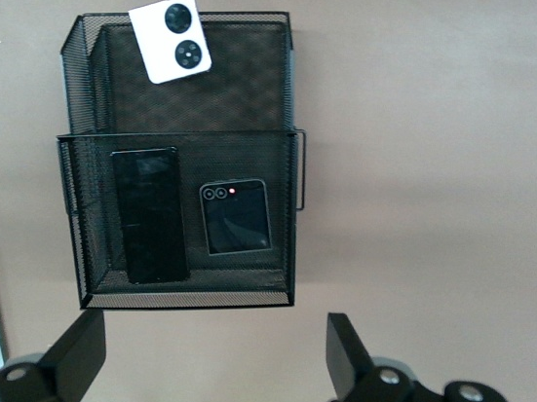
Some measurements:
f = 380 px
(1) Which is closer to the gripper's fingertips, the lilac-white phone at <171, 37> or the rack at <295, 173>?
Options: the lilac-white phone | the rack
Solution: the rack
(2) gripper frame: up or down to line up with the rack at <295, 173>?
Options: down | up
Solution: up
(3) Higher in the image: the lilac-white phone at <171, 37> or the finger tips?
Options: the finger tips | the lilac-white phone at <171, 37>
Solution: the lilac-white phone at <171, 37>
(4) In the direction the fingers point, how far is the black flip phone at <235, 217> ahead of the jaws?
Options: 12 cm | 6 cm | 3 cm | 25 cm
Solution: 25 cm
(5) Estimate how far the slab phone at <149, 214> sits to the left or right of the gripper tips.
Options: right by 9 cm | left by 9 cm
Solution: left by 9 cm
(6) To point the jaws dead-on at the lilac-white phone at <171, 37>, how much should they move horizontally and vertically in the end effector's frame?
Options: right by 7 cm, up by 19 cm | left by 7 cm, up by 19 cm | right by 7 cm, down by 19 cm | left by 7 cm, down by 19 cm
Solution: left by 7 cm, up by 19 cm
